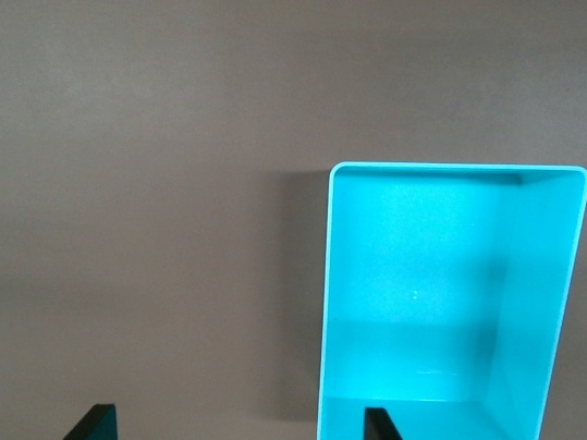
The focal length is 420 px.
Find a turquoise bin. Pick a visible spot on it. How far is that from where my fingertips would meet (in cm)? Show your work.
Where the fingertips would meet: pixel (243, 416), depth ≈ 16.4 cm
Turquoise bin: pixel (451, 256), depth ≈ 50.6 cm
Forward = object depth - fingertip depth = 50.6 - 16.4 = 34.2 cm
Right of the fingertips ≈ 22.7 cm
Down from the fingertips ≈ -6.8 cm
Distance = sqrt(forward^2 + right^2 + down^2) = sqrt(34.2^2 + 22.7^2 + (-6.8)^2) = 41.6 cm
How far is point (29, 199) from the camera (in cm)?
52.3
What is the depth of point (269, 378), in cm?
56.5
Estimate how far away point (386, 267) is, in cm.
51.4
